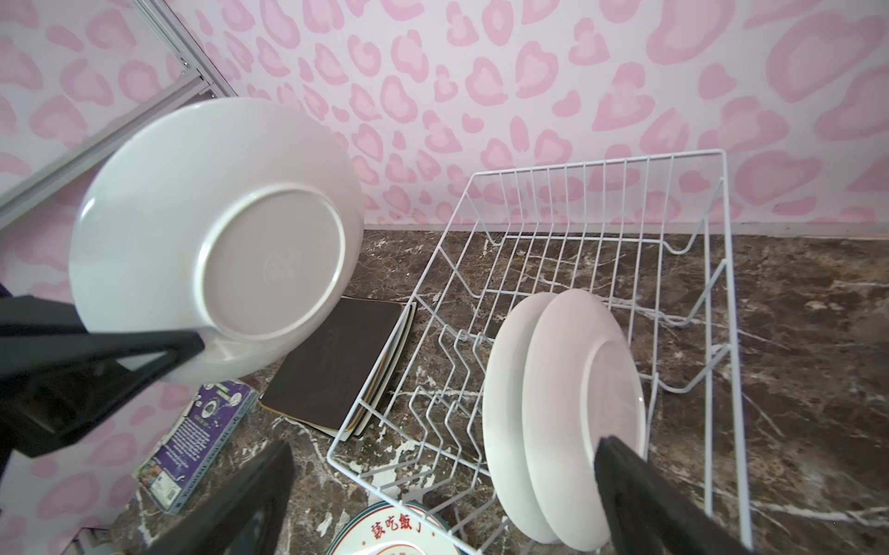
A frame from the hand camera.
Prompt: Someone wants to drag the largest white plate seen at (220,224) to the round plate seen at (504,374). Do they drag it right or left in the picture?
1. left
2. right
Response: 2. right

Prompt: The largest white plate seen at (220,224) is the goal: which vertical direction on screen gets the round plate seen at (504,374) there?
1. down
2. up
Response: 2. up

